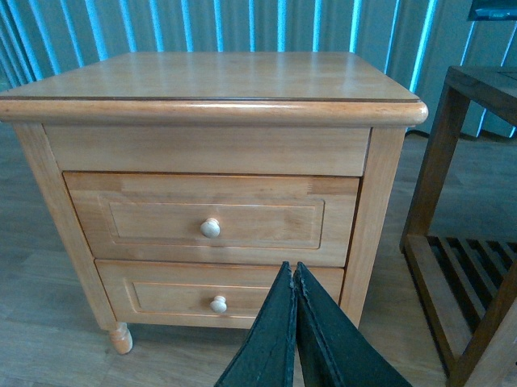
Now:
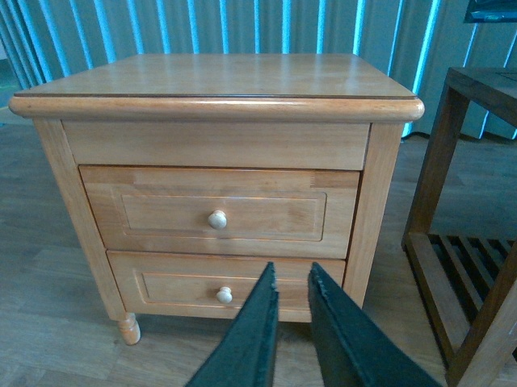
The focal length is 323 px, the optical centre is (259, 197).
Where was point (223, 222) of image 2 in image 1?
[216, 230]
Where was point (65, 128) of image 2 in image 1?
[47, 133]
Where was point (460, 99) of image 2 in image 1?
[461, 99]
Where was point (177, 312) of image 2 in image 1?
[170, 321]
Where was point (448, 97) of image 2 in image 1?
[448, 97]
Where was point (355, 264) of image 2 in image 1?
[355, 272]
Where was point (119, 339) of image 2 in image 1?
[110, 348]
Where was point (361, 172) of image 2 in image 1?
[361, 178]
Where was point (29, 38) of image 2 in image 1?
[18, 34]
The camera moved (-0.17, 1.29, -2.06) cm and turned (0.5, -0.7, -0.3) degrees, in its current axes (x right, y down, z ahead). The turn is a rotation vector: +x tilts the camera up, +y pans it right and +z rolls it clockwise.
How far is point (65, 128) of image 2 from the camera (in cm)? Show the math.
Match in image 1: (47, 133)
Lens distortion: small
Without the rotation = (47, 133) rotated by (-0.5, 0.7, 0.3) degrees = (53, 135)
Parallax in x = 53 − 65 = -12 px
Pixels from centre = 53 − 259 = -206 px
Depth = (focal length × move right − pixels from centre × move ahead) / parallax = (323 × (-0.17) − (-206) × (-2.06)) / (-12) = (-54.91 − 424.36) / (-12) = -479.27 / (-12) = 39.9 cm
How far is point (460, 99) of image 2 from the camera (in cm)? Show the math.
Match in image 1: (461, 99)
Lens distortion: small
Without the rotation = (461, 99) rotated by (-0.5, 0.7, 0.3) degrees = (467, 102)
Parallax in x = 467 − 460 = 7 px, too small to triangulate
Depth ≈ 64.8 cm
